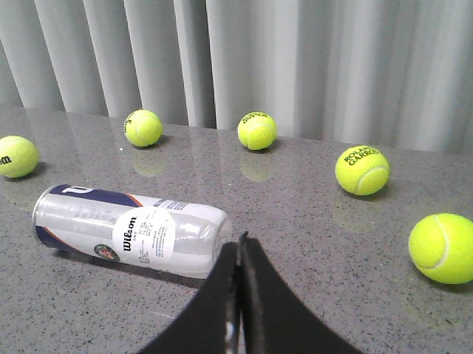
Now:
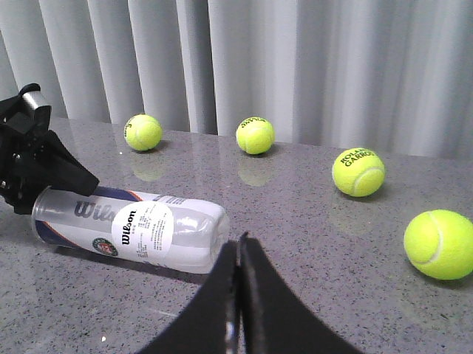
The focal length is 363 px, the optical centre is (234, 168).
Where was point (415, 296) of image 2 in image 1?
[420, 300]
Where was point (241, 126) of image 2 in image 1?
[242, 121]
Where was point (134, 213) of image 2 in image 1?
[134, 219]
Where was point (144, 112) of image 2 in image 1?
[142, 105]
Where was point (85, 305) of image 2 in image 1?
[88, 311]
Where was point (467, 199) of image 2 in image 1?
[472, 197]
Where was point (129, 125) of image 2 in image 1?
[129, 121]
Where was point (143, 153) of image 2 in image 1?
[144, 148]
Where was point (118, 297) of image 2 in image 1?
[121, 303]
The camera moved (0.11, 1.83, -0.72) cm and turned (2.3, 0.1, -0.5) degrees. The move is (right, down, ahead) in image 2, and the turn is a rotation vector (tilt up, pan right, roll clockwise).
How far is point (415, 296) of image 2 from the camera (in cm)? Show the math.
Same point in image 1: (420, 300)
Lens distortion: small
Without the rotation = (420, 300) rotated by (-2.3, -0.1, 0.5) degrees = (421, 318)
Parallax in y = 318 - 296 = 22 px
Pixels from centre = 318 - 168 = 150 px
Depth = (focal length × move down - pixels from centre × move ahead) / parallax = (363 × 1.83 - 150 × (-0.72)) / 22 = (664.29 - (-108)) / 22 = 772.29 / 22 = 35.1 cm
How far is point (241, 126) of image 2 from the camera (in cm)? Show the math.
Same point in image 1: (242, 121)
Lens distortion: small
Without the rotation = (242, 121) rotated by (-2.3, -0.1, 0.5) degrees = (242, 136)
Parallax in y = 136 - 126 = 10 px
Pixels from centre = 136 - 168 = -32 px
Depth = (focal length × move down - pixels from centre × move ahead) / parallax = (363 × 1.83 - (-32) × (-0.72)) / 10 = (664.29 - 23.04) / 10 = 641.25 / 10 = 64.1 cm
